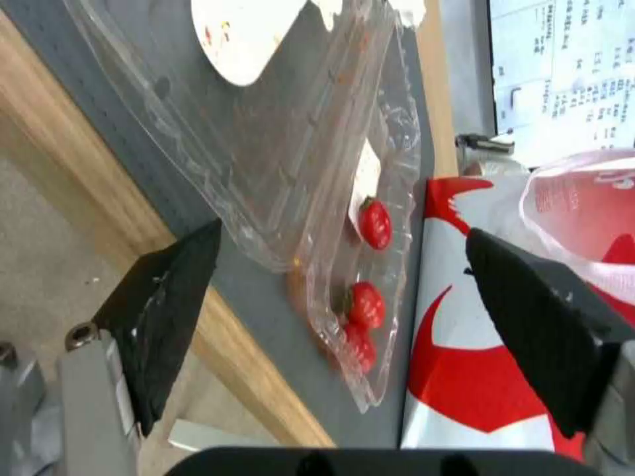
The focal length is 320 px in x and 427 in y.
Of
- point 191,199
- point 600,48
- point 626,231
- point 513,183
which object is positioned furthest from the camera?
point 600,48

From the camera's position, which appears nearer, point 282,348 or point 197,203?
point 197,203

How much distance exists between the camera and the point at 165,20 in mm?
106

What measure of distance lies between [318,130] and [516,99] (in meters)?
3.522

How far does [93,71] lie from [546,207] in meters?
0.346

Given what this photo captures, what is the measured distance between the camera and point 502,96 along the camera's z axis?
303.8 cm

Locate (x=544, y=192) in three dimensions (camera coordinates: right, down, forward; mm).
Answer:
(212, -31, 296)

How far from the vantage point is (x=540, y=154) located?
3.261 m

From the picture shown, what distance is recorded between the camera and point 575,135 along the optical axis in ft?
9.405

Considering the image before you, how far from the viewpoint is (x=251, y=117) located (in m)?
0.141

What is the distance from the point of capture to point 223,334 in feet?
0.412

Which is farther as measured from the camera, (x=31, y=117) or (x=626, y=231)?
(x=626, y=231)

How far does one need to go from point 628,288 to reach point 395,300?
168 millimetres

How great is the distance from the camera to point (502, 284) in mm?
105

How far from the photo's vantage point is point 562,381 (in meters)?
0.083

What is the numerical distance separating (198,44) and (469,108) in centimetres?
384.7

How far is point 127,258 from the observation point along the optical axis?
102 mm

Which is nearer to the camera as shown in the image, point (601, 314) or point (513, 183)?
point (601, 314)

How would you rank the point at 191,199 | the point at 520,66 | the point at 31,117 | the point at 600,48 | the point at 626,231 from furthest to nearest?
the point at 520,66 → the point at 600,48 → the point at 626,231 → the point at 191,199 → the point at 31,117

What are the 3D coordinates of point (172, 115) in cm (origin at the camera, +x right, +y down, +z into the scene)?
(-4.8, -3.1, 10.8)

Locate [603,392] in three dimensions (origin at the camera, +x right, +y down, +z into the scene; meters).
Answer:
(0.067, 0.027, 0.074)

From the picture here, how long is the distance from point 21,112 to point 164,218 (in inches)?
1.56

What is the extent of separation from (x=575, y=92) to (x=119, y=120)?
3.532 m
